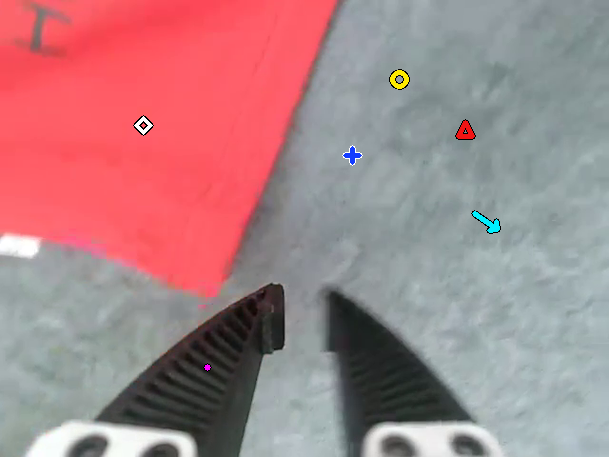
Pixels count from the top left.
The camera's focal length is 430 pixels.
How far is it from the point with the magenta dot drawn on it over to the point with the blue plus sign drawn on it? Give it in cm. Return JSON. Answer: {"result_cm": 10.4}
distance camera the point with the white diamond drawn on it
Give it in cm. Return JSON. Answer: {"result_cm": 16.4}
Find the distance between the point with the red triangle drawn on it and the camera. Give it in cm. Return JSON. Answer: {"result_cm": 16.9}
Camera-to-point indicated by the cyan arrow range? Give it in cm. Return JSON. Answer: {"result_cm": 18.5}
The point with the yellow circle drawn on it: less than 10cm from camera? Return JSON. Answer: {"result": false}
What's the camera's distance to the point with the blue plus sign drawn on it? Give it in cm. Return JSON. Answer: {"result_cm": 17.1}
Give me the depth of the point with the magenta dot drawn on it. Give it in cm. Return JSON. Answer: {"result_cm": 9.4}
